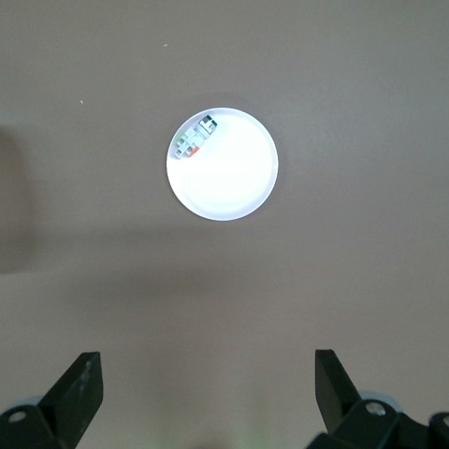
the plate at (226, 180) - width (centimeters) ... 18
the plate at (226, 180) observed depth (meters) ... 0.62
